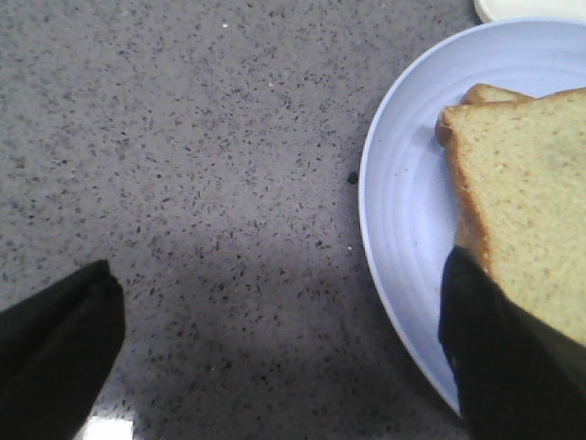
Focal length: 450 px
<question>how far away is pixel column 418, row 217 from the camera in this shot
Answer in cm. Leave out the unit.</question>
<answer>22.3</answer>
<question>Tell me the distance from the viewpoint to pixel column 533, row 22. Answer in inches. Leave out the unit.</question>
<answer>9.2</answer>
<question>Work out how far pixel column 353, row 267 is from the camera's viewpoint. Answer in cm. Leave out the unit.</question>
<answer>21.6</answer>
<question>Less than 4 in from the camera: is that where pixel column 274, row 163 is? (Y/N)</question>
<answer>N</answer>
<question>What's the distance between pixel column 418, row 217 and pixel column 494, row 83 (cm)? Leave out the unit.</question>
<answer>8.9</answer>
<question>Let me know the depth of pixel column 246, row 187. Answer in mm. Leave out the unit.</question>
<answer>225</answer>
